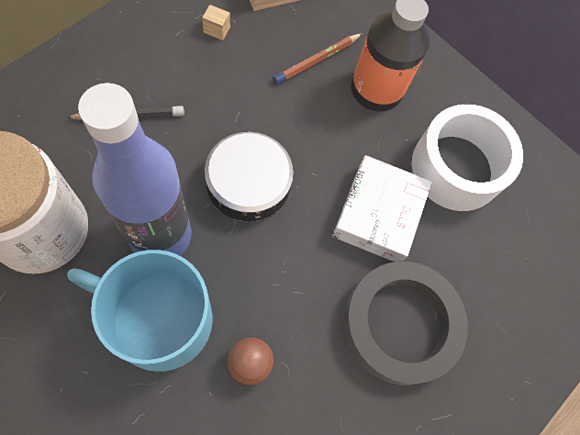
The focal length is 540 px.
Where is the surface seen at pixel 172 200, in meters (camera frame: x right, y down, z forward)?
(-0.088, -0.013, 0.405)

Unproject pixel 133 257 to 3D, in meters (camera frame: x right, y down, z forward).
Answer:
(-0.126, 0.032, 0.434)

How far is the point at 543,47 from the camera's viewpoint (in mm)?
831

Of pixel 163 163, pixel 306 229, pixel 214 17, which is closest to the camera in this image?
pixel 163 163

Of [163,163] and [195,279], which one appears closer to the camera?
[163,163]

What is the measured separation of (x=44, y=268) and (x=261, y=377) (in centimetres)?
21.7

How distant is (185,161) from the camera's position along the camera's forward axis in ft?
1.806

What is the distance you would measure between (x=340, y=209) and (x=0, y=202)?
11.98 inches

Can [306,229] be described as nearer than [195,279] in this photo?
No

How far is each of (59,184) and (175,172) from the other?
106 millimetres

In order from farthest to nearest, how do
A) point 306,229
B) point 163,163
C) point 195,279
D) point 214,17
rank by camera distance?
point 214,17
point 306,229
point 195,279
point 163,163

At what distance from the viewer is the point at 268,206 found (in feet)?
1.663

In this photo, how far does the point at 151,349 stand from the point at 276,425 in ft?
0.424

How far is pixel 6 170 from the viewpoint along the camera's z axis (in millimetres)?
402

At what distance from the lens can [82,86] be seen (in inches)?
22.38

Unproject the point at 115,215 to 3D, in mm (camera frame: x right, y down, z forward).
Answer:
(-129, -2, 397)

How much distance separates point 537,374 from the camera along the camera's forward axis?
0.509 m

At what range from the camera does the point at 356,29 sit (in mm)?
628

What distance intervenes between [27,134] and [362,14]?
396mm

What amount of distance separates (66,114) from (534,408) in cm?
54.0

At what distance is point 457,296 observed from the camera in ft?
1.649

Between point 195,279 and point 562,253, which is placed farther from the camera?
point 562,253

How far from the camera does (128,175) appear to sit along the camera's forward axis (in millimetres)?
354
